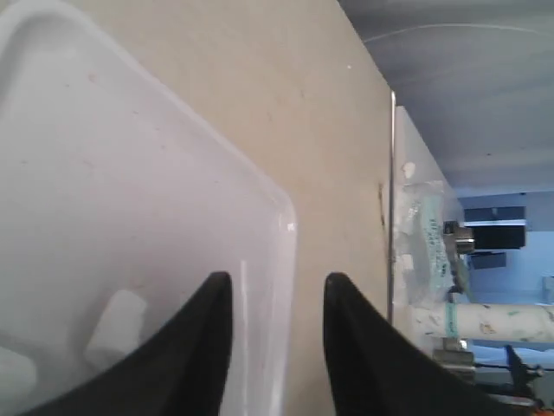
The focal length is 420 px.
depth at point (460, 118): 1156 millimetres.
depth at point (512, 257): 4168 millimetres.
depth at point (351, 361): 97 millimetres.
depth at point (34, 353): 157 millimetres.
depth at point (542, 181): 1623 millimetres.
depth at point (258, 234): 310 millimetres.
